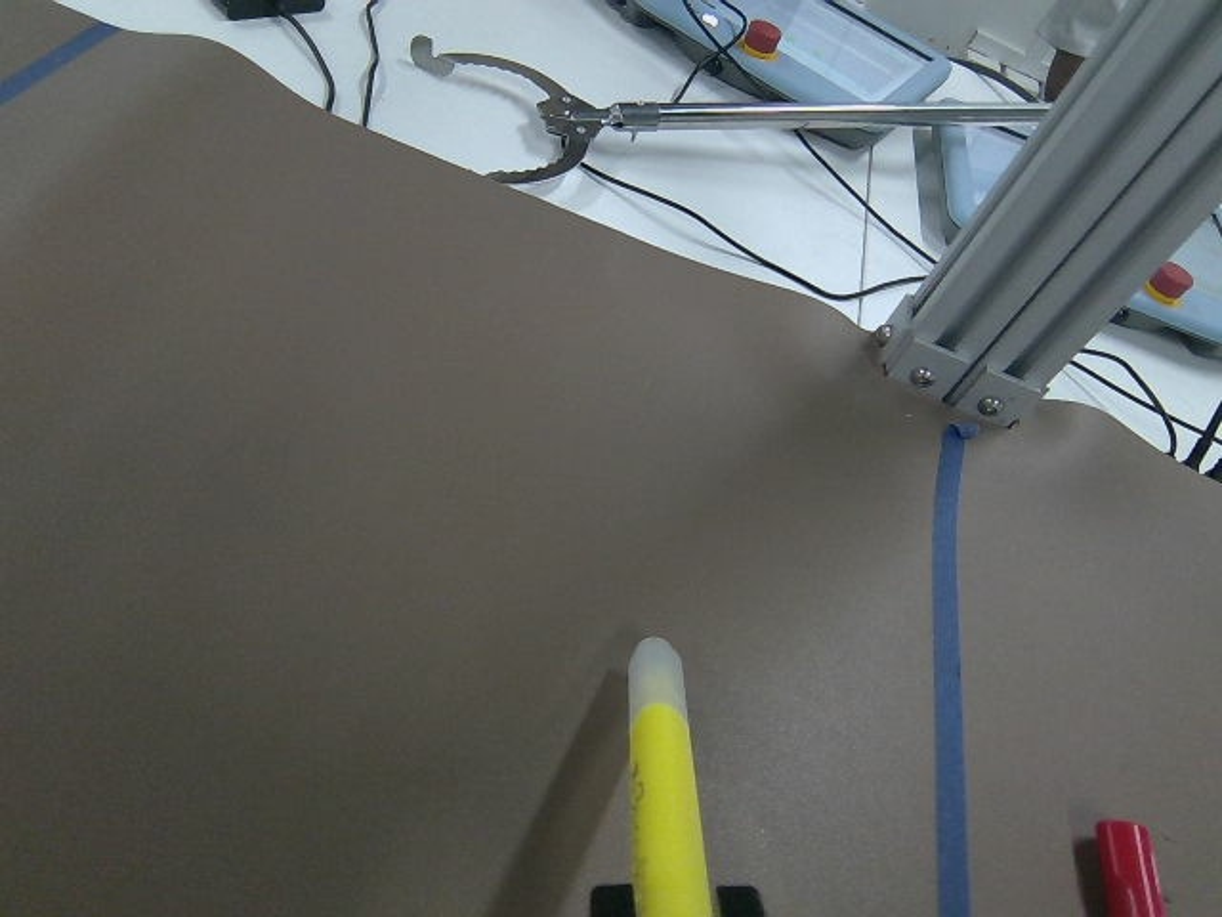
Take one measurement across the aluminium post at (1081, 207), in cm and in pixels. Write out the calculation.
Real size ≈ 6.5 cm
Endpoints: (1016, 159), (1158, 265)
Size in pixels = sqrt((1158 - 1016)^2 + (265 - 159)^2) = 177 px
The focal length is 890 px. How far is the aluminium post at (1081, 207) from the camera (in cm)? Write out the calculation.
Depth = focal length * real size / size in pixels = 890 * 6.5 / 177 = 32.7 cm
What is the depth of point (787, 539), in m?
0.315
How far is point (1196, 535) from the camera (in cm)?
38.8
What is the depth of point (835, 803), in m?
0.257
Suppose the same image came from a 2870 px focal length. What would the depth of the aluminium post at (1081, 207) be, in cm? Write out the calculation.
Depth = focal length * real size / size in pixels = 2870 * 6.5 / 177 = 105.4 cm
